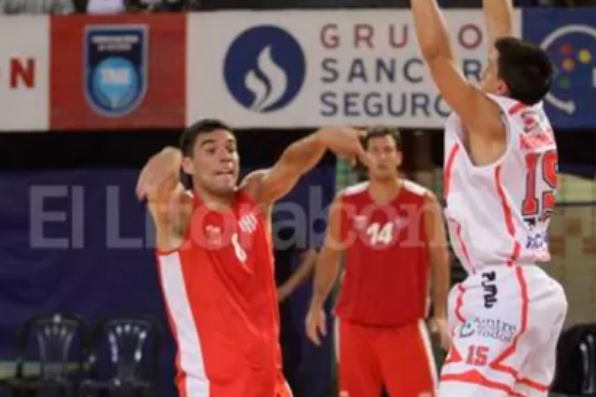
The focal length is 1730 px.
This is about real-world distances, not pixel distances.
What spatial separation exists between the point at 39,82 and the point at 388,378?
169 inches

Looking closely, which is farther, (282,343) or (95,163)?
(95,163)

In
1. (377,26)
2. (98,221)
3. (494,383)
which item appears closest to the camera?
(494,383)

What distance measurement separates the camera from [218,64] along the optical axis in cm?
1274

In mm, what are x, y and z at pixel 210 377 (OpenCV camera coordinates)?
(-346, 703, 6833)

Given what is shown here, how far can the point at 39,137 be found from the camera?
15090 mm

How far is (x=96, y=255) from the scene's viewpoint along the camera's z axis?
14.9m

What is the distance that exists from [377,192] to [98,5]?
414 centimetres

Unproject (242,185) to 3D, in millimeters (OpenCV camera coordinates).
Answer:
(-233, -55, 7231)

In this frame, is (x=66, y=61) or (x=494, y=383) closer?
(x=494, y=383)

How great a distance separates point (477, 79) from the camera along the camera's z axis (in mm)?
12456

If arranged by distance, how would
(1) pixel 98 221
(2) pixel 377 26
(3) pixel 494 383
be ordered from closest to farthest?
(3) pixel 494 383 → (2) pixel 377 26 → (1) pixel 98 221

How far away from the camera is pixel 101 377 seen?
47.9 ft

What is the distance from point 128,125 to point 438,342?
3.10 meters

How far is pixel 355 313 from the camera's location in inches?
405

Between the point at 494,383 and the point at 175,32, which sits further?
the point at 175,32

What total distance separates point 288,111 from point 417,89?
3.16ft

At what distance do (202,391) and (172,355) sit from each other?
311 inches

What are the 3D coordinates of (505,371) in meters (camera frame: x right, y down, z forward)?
(0.79, 0.66, 6.65)

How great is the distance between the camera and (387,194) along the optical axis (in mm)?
10576

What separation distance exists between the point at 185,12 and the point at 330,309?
304 centimetres

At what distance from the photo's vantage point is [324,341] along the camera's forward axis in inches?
573

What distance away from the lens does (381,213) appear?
10.6 metres
